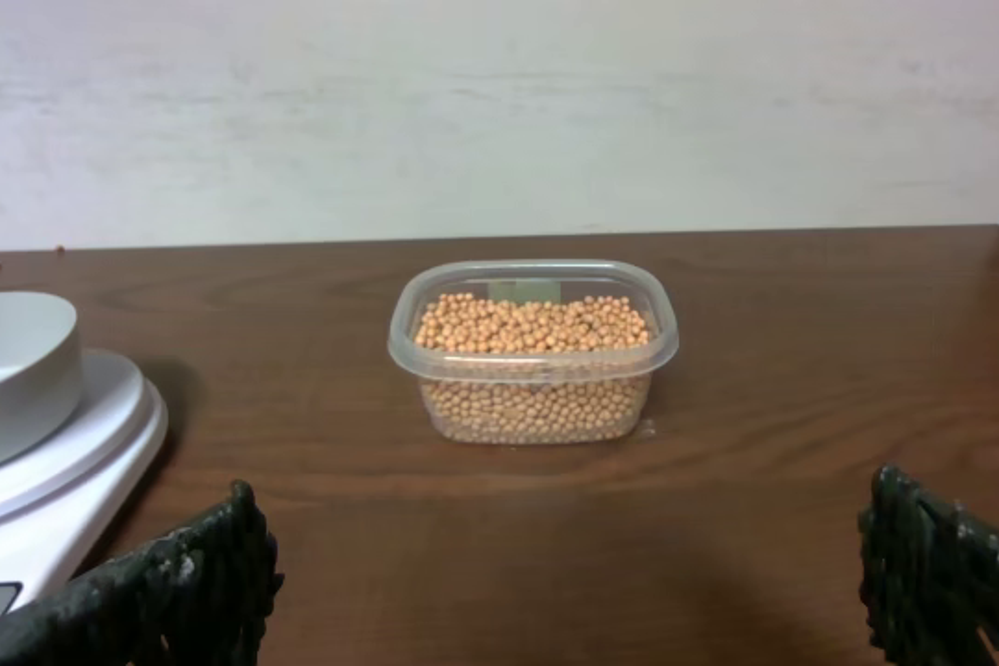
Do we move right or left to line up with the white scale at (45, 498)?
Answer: left
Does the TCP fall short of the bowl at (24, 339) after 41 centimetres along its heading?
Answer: no
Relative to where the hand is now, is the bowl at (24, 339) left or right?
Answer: left
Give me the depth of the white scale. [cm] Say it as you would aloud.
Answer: twenty-nine centimetres
